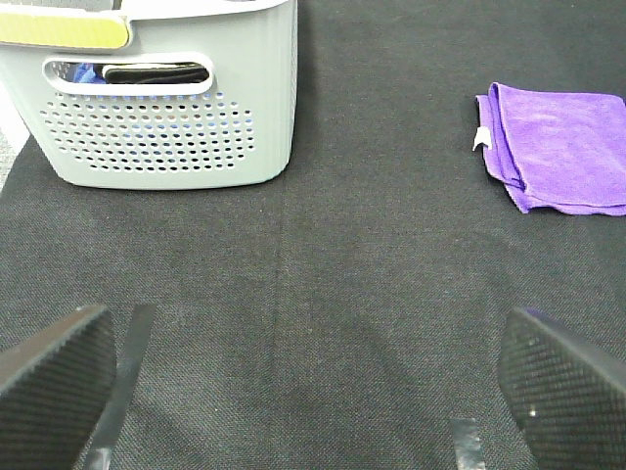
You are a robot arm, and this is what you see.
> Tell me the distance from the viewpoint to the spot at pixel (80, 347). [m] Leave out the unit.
0.096
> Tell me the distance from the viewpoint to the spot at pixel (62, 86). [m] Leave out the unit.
0.369
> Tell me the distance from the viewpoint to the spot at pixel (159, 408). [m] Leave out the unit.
0.340
